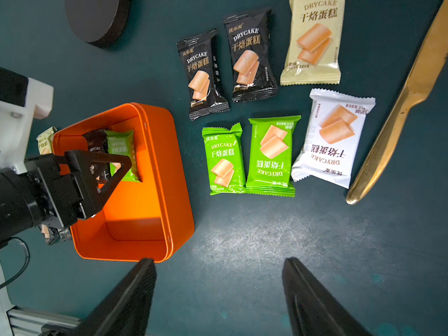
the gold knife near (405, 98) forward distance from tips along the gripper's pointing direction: 11 centimetres
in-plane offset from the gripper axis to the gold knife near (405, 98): Right by 17 centimetres; up by 6 centimetres
